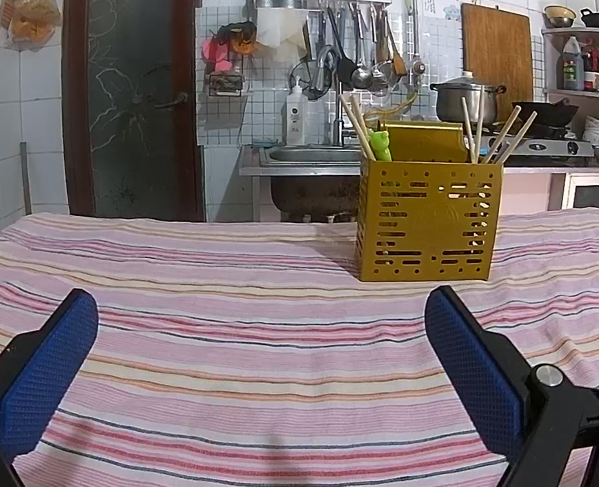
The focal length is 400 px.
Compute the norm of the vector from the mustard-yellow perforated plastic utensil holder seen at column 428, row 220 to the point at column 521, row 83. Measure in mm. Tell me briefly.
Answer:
They're about 1781 mm apart.
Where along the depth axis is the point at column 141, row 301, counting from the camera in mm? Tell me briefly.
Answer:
352 mm, roughly.
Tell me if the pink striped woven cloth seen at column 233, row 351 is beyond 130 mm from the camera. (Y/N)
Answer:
Y.
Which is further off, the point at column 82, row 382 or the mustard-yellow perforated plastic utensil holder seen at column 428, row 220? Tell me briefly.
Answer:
The mustard-yellow perforated plastic utensil holder seen at column 428, row 220 is the farther one.
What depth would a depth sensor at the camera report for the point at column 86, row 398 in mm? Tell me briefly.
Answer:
That's 222 mm.
